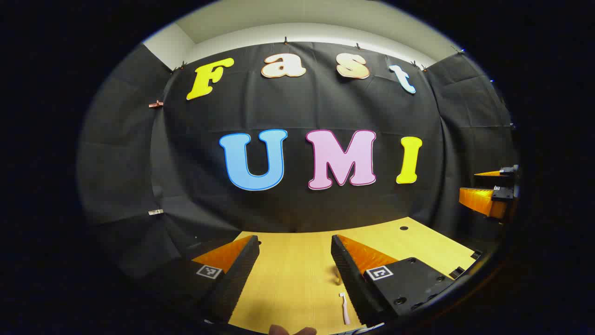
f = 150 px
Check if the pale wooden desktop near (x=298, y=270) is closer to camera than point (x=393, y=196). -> Yes.
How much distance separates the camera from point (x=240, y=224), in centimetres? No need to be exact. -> 72
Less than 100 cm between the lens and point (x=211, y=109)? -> Yes.
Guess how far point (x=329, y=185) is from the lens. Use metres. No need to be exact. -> 0.68
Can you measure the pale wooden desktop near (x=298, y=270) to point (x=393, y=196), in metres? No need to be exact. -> 0.65
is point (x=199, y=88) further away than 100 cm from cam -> No.
